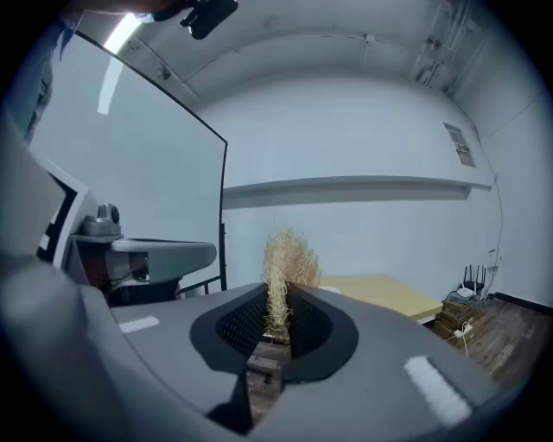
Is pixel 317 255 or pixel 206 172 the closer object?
pixel 206 172

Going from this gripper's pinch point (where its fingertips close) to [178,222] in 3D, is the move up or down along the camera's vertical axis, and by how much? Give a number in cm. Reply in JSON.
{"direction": "up", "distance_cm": 4.0}

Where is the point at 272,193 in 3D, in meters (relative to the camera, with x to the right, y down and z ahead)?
(-0.043, -0.216, 1.089)

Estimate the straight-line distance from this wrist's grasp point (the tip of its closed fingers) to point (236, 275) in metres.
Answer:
1.145

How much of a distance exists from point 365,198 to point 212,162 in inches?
43.31

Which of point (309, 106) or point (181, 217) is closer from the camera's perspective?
point (181, 217)

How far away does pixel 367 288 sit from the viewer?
1.985 feet

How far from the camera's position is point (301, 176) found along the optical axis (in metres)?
0.892

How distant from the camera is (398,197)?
0.831 m

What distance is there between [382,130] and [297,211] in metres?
1.000

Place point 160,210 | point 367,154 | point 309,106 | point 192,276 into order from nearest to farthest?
point 160,210 < point 192,276 < point 367,154 < point 309,106

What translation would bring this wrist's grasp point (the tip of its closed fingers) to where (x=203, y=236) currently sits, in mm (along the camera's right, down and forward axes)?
(-375, 34, 511)

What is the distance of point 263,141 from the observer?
1003 mm

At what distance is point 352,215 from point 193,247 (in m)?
1.044

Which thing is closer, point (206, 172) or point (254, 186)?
point (206, 172)

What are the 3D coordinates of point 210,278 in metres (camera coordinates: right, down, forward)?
(-0.353, 0.311, 0.608)

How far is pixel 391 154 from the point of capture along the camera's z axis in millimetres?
745

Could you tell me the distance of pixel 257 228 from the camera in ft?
3.580

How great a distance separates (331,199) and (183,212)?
0.964 m

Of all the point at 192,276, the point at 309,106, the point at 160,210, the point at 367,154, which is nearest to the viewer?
the point at 160,210

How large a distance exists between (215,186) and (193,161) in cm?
19.6

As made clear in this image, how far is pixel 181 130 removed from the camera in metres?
0.467

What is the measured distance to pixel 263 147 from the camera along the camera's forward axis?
0.996 m

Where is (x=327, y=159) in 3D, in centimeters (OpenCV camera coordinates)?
(35.6, -43.5, 86.3)

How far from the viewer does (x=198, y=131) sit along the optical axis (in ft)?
1.866

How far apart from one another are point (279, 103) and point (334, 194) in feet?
3.388

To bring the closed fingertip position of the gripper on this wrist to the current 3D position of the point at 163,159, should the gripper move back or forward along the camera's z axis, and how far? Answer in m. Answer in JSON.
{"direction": "forward", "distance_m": 0.301}
